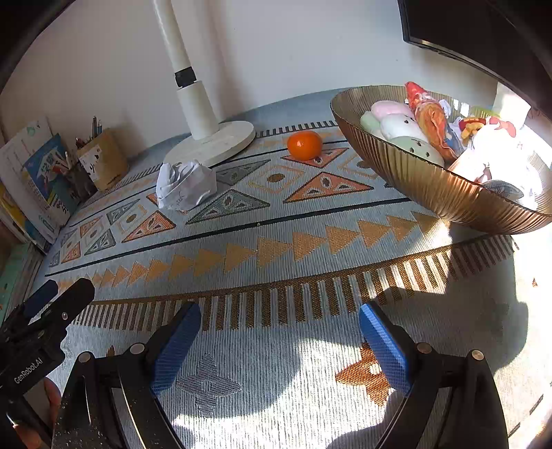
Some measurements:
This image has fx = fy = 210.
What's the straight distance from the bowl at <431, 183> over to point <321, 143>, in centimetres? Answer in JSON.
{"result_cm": 15.3}
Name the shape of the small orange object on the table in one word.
Round
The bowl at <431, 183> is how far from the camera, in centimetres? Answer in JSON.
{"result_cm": 9.3}
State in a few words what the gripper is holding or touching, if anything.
Nothing, it's empty
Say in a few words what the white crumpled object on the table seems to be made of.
Paper
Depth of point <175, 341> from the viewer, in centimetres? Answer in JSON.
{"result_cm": 7.9}
